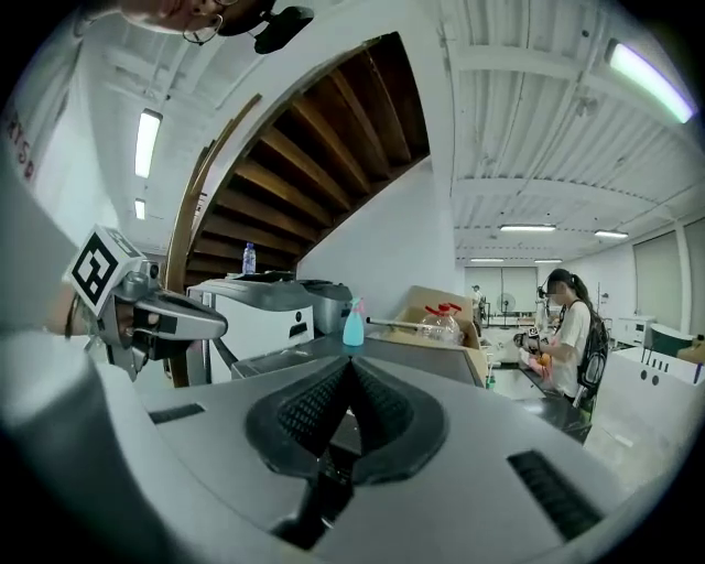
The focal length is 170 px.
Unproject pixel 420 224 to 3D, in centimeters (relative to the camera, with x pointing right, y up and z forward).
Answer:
(67.8, 55.1, 159.8)

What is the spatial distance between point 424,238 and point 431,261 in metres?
0.243

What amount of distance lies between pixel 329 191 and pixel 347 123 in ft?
1.945

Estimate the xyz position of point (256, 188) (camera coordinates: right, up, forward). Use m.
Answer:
(-0.765, 0.700, 1.113)

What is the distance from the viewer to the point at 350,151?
4.107 feet

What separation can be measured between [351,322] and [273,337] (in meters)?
0.340

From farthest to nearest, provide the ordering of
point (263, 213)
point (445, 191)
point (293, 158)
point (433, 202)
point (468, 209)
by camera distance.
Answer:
point (468, 209) > point (445, 191) > point (433, 202) > point (263, 213) > point (293, 158)

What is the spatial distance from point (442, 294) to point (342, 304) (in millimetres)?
900

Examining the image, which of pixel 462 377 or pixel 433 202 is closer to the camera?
pixel 462 377

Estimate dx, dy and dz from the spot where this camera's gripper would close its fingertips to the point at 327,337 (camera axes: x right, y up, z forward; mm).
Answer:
(-108, -210, 604)

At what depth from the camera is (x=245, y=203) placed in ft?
3.749

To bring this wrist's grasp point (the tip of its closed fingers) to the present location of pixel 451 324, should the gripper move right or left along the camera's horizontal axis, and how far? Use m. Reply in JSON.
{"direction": "right", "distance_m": 0.544}

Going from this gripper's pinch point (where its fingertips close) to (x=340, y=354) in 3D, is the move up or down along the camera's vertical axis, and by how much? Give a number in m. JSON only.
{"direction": "down", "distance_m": 0.205}

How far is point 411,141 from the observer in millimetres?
1351

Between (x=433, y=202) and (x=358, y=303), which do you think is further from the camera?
(x=433, y=202)

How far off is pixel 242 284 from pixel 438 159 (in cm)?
192.2

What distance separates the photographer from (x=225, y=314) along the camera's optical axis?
0.596 metres

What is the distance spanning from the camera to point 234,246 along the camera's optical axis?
1.486 meters

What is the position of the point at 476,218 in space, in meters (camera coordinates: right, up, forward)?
(2.523, 1.225, 2.886)

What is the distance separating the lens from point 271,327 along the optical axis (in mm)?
641

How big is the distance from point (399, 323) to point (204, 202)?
5.215 feet

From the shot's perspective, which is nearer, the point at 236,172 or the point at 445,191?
the point at 236,172

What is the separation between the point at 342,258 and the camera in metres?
1.869

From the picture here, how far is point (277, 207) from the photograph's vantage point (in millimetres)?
1414

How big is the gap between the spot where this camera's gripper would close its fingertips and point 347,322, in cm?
56.3

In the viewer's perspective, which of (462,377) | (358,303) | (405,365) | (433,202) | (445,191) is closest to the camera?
(462,377)

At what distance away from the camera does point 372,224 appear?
1.743m
